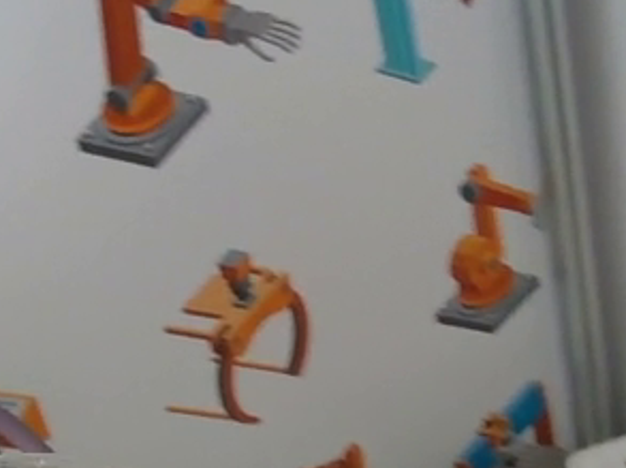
From where this photo was taken, how far away is the point at (580,441) in cm? Answer in JSON. Answer: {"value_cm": 102.7}
Seen from the camera, which is farther off, the point at (590,18) or the point at (7,432)? Answer in JSON. Answer: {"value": "point at (590,18)"}
Please report the distance between the lens and the point at (550,43). [cm] Answer in JSON. Answer: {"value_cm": 88.2}
distance from the point at (454,332) to the point at (7,432) in cm? Answer in JSON. Answer: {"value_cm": 72.2}
Checking: how far is the point at (588,454) from my camera right now in cm? Answer in JSON. Answer: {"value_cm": 84.8}
If I drew a straight line from the point at (225,464) to the point at (588,454), how long would it be in cm? Answer in JSON. Answer: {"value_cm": 36.4}
Distance between the point at (590,18) and the point at (580,441) please
[cm] Answer in JSON. Answer: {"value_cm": 47.8}
